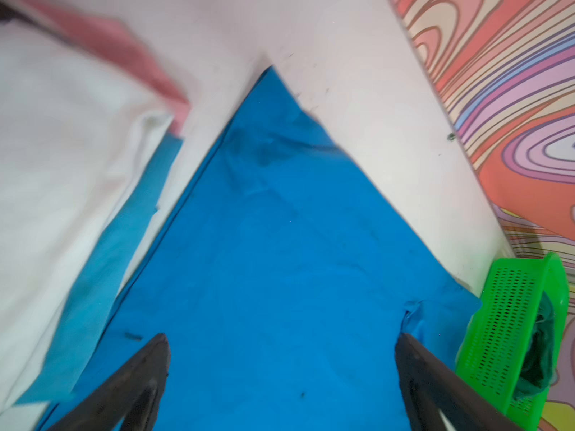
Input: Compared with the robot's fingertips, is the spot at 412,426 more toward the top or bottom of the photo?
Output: bottom
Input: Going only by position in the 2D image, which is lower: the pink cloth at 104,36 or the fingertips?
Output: the fingertips
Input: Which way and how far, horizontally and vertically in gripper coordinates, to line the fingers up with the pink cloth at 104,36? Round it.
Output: 12 cm to the left, 11 cm up
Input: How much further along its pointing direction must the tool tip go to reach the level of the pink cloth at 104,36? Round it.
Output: 15 cm
